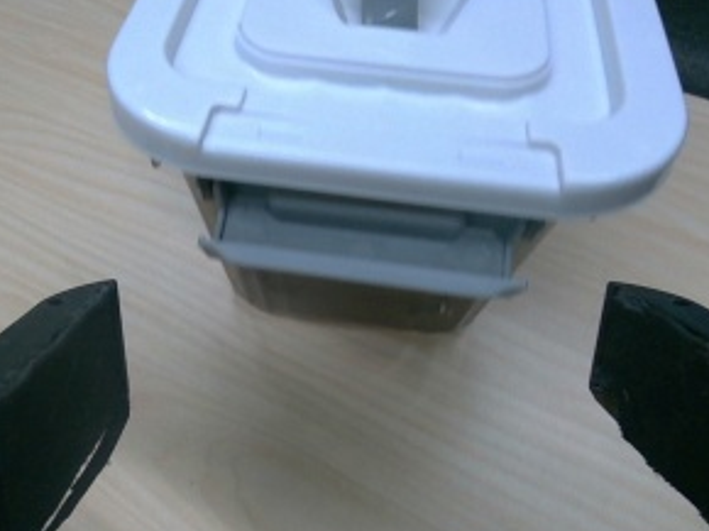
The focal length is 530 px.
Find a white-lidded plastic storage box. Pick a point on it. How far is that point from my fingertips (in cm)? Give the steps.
Where the fingertips would meet: pixel (354, 297), depth ≈ 11.2 cm
White-lidded plastic storage box: pixel (394, 99), depth ≈ 15.5 cm
Ahead = object depth - fingertip depth = 15.5 - 11.2 = 4.3 cm
Right of the fingertips ≈ 1.5 cm
Down from the fingertips ≈ -5.5 cm
Total distance = √(ahead² + right² + down²) = √(4.3² + 1.5² + (-5.5)²) = 7.1 cm
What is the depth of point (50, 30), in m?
0.390
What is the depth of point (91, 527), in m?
0.209
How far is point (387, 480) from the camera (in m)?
0.219
